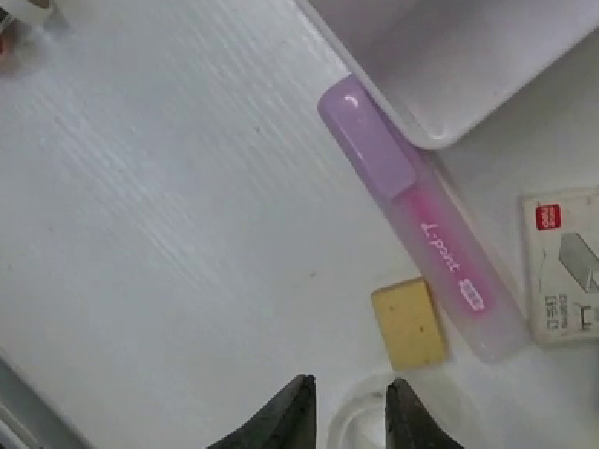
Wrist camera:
Gripper needs to go left or right to reach the purple marker?
right

Measured only along the gripper's pointing direction, how far away from the fingertips is the purple marker, in m?
0.084 m

